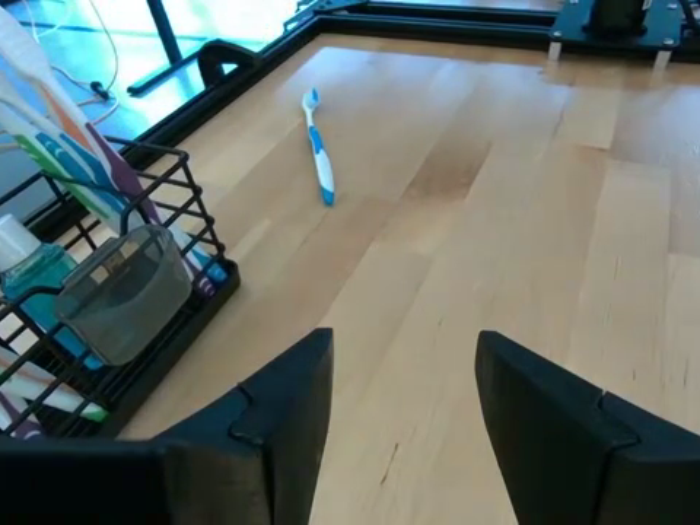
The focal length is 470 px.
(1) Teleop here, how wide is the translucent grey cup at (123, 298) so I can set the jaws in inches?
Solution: 2.4
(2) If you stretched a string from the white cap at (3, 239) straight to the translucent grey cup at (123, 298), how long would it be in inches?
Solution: 2.8
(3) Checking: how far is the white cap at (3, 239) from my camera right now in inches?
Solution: 9.0
